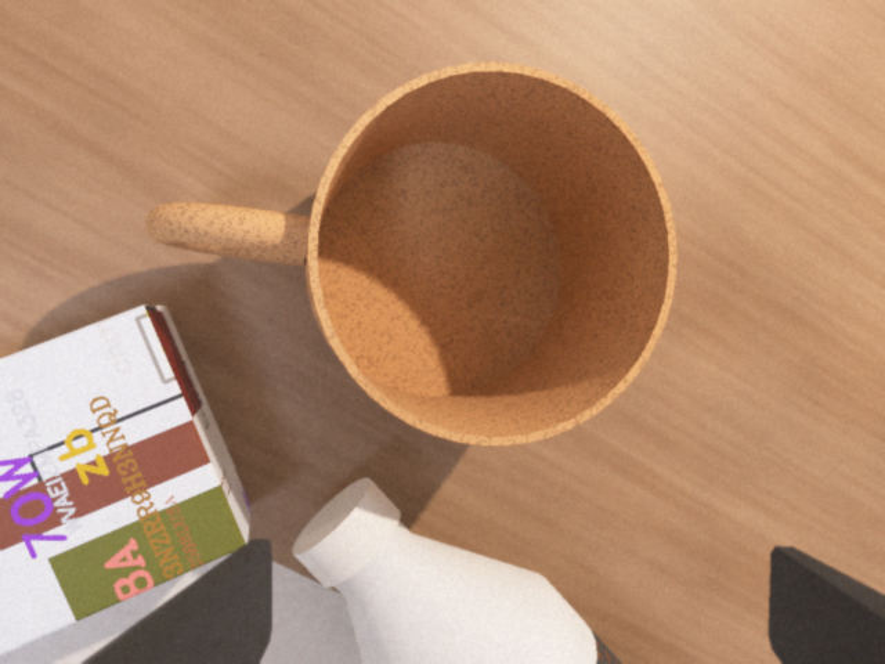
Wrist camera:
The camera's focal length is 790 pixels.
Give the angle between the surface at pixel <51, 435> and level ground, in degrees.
0

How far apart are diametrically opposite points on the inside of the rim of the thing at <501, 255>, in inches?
3.5

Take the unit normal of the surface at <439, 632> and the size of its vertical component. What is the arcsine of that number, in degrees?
62

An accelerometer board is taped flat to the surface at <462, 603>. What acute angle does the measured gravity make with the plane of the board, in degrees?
49

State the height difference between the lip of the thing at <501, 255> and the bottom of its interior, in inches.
2.9

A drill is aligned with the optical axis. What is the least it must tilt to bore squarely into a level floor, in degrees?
12

